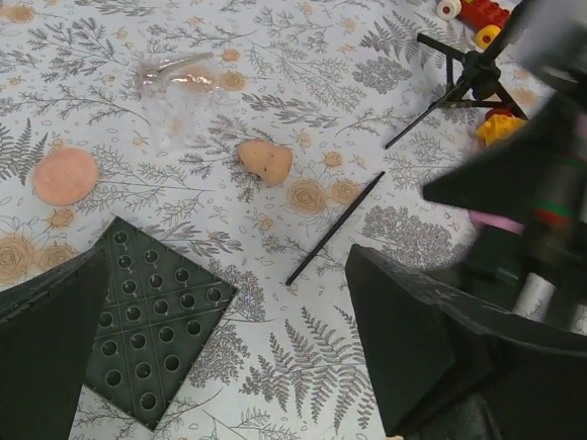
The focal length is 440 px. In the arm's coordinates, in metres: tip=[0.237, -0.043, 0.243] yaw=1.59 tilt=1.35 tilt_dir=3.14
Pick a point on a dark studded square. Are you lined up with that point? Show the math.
Dark studded square: at (150, 323)
Where the gripper would land if lowered vertically: (200, 354)
Gap right in the image ~ -0.042 m
Gap up in the image ~ 0.024 m
Image right, in the arm's axes = (cos(yaw), sin(yaw)) = (cos(1.59), sin(1.59)) = (-0.019, 1.000)
Image up, in the arm's axes = (-sin(yaw), cos(yaw)) = (-1.000, -0.019)
Move = gap right * image right + gap up * image up = -0.042 * (-0.019, 1.000) + 0.024 * (-1.000, -0.019) = (-0.023, -0.042) m
Goal = tip + move = (0.237, -0.043) + (-0.023, -0.042) = (0.214, -0.085) m
Length of the move = sqrt((-0.023)**2 + (-0.042)**2) = 0.048 m
Lined up (within 0.02 m)? 0.048 >= 0.02, so no
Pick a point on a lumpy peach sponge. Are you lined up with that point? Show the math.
Lumpy peach sponge: at (266, 160)
Where the gripper would land if lowered vertically: (200, 354)
Gap right in the image ~ 0.054 m
Gap up in the image ~ 0.170 m
Image right, in the arm's axes = (cos(yaw), sin(yaw)) = (cos(1.59), sin(1.59)) = (-0.019, 1.000)
Image up, in the arm's axes = (-sin(yaw), cos(yaw)) = (-1.000, -0.019)
Move = gap right * image right + gap up * image up = 0.054 * (-0.019, 1.000) + 0.170 * (-1.000, -0.019) = (-0.171, 0.051) m
Goal = tip + move = (0.237, -0.043) + (-0.171, 0.051) = (0.066, 0.008) m
Length of the move = sqrt((-0.171)**2 + 0.051**2) = 0.178 m
Lined up (within 0.02 m)? 0.178 >= 0.02, so no
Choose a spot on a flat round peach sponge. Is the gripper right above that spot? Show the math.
Flat round peach sponge: at (65, 174)
Where the gripper would land if lowered vertically: (200, 354)
Gap right in the image ~ -0.132 m
Gap up in the image ~ 0.157 m
Image right, in the arm's axes = (cos(yaw), sin(yaw)) = (cos(1.59), sin(1.59)) = (-0.019, 1.000)
Image up, in the arm's axes = (-sin(yaw), cos(yaw)) = (-1.000, -0.019)
Move = gap right * image right + gap up * image up = -0.132 * (-0.019, 1.000) + 0.157 * (-1.000, -0.019) = (-0.154, -0.135) m
Goal = tip + move = (0.237, -0.043) + (-0.154, -0.135) = (0.083, -0.178) m
Length of the move = sqrt((-0.154)**2 + (-0.135)**2) = 0.205 m
Lined up (within 0.02 m)? 0.205 >= 0.02, so no
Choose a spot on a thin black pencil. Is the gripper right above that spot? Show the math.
Thin black pencil: at (333, 230)
Where the gripper would land if lowered vertically: (200, 354)
Gap right in the image ~ 0.122 m
Gap up in the image ~ 0.116 m
Image right, in the arm's axes = (cos(yaw), sin(yaw)) = (cos(1.59), sin(1.59)) = (-0.019, 1.000)
Image up, in the arm's axes = (-sin(yaw), cos(yaw)) = (-1.000, -0.019)
Move = gap right * image right + gap up * image up = 0.122 * (-0.019, 1.000) + 0.116 * (-1.000, -0.019) = (-0.118, 0.120) m
Goal = tip + move = (0.237, -0.043) + (-0.118, 0.120) = (0.119, 0.077) m
Length of the move = sqrt((-0.118)**2 + 0.120**2) = 0.168 m
Lined up (within 0.02 m)? 0.168 >= 0.02, so no
